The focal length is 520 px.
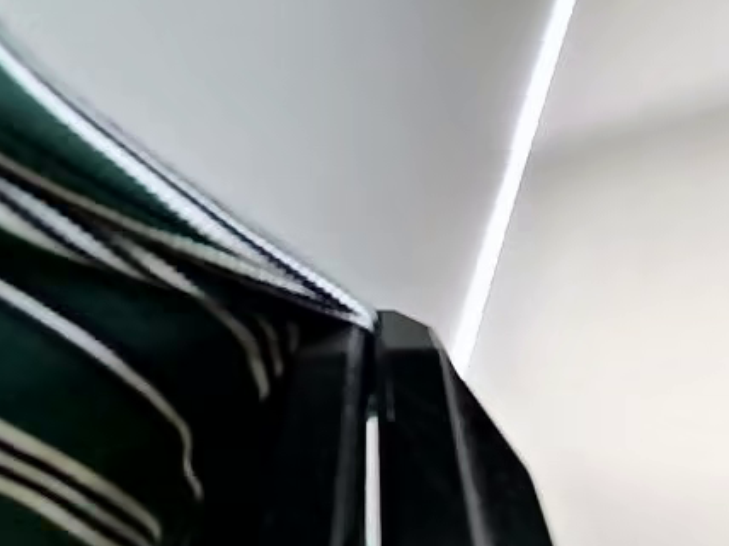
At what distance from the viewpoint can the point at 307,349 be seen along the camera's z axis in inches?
3.05

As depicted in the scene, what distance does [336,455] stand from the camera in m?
0.062

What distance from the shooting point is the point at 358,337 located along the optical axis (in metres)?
0.080

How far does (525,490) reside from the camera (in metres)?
0.077
